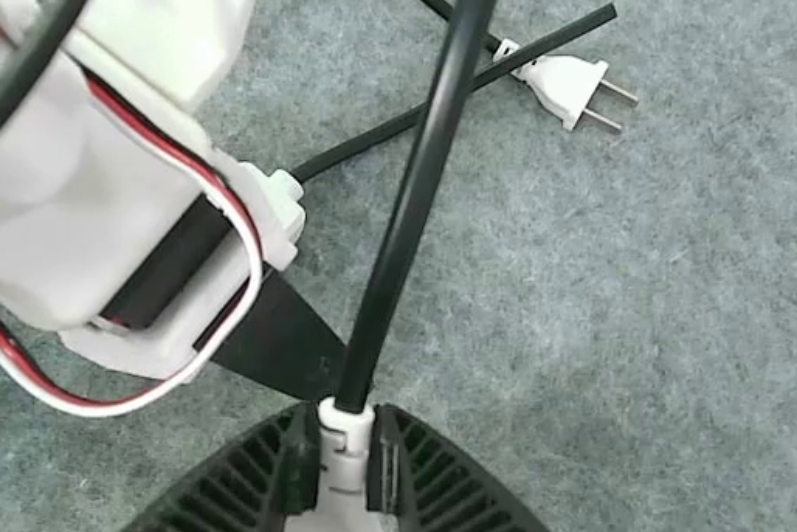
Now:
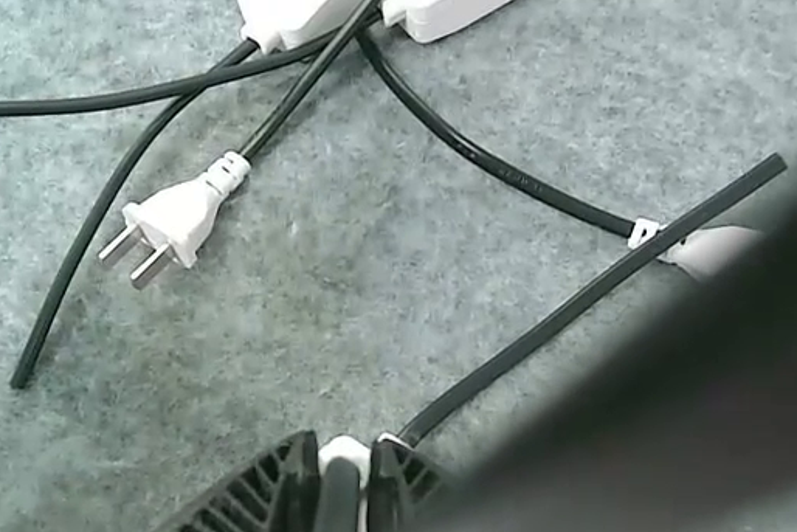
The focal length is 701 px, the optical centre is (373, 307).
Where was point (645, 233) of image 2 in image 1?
[507, 51]
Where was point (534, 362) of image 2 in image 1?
[404, 141]
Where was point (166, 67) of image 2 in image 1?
out of view
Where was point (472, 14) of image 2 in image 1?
out of view
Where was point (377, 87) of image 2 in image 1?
out of view
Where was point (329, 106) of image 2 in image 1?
out of view
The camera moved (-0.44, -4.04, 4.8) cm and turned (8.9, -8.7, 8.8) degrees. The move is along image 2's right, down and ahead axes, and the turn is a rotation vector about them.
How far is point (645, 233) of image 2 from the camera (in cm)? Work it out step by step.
In image 1: (507, 51)
Lens distortion: small
Corrected for the turn = (507, 51) rotated by (-8.9, 8.7, -8.8) degrees = (579, 136)
Shift in y = 136 - 233 = -97 px
Pixels from centre = 136 - 307 = -171 px
Depth = (focal length · move down - pixels from centre · move ahead) / shift = (701 · (-4.04) - (-171) · 4.8) / (-97) = (-2832.04 - (-820.8)) / (-97) = -2011.24 / (-97) = 20.7 cm
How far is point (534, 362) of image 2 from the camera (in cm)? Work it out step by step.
In image 1: (404, 141)
Lens distortion: small
Corrected for the turn = (404, 141) rotated by (-8.9, 8.7, -8.8) degrees = (492, 240)
Shift in y = 240 - 362 = -122 px
Pixels from centre = 240 - 307 = -67 px
Depth = (focal length · move down - pixels from centre · move ahead) / shift = (701 · (-4.04) - (-67) · 4.8) / (-122) = (-2832.04 - (-321.6)) / (-122) = -2510.44 / (-122) = 20.6 cm
